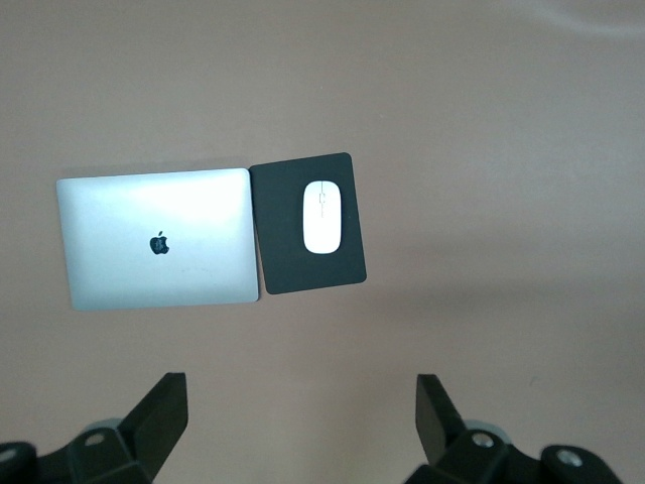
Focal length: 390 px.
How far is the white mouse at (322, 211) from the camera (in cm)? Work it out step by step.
Physical size ≈ 11.3 cm
Edges: (322, 180), (322, 253)
Size in the image = 253 - 180 = 73 px
Distance = focal length * physical size / size in the image = 390 * 11.3 / 73 = 60.4 cm
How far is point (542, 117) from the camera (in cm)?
60.9
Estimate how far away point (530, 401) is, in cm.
66.1
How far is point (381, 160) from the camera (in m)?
0.61
